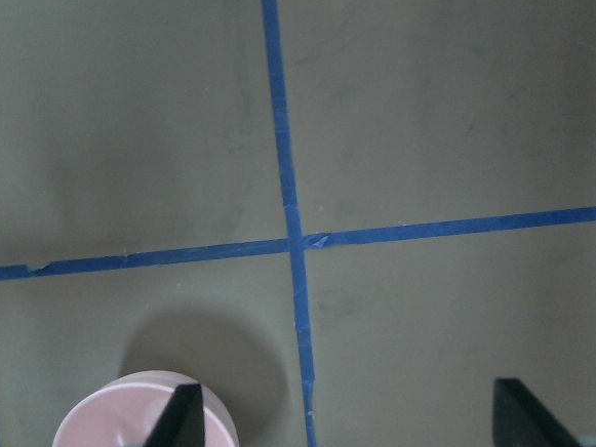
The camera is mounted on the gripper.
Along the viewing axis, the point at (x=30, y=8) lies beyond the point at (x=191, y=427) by 0.177m.
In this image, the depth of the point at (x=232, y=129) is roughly 0.316m.
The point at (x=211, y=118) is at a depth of 0.316m.
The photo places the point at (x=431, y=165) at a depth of 0.315m.
